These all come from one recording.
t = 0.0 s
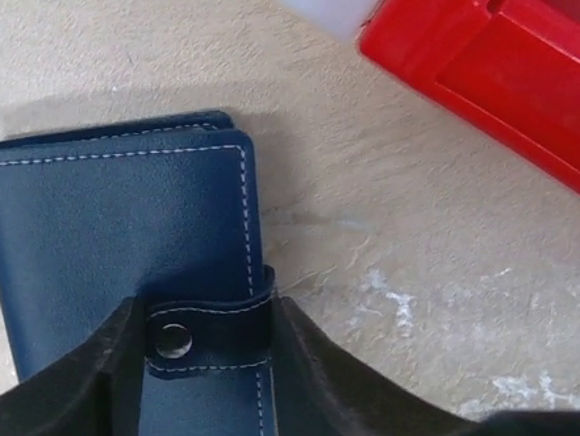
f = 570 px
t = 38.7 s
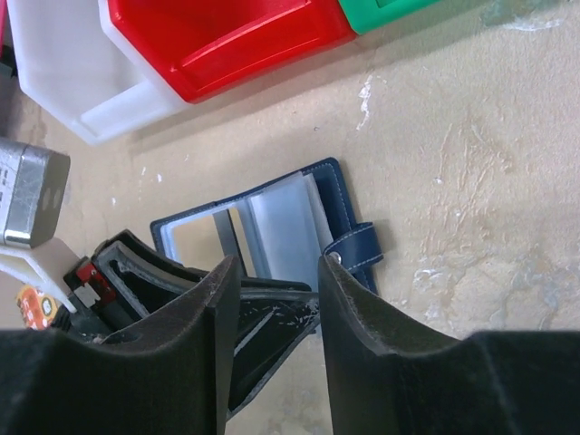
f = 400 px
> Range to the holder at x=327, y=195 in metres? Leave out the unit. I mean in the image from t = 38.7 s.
0.233
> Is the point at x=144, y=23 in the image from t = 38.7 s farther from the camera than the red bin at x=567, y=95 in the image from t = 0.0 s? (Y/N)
Y
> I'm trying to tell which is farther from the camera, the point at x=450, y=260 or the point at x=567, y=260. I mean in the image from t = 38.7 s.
point at x=450, y=260
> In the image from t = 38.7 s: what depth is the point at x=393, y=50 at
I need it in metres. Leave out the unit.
0.214
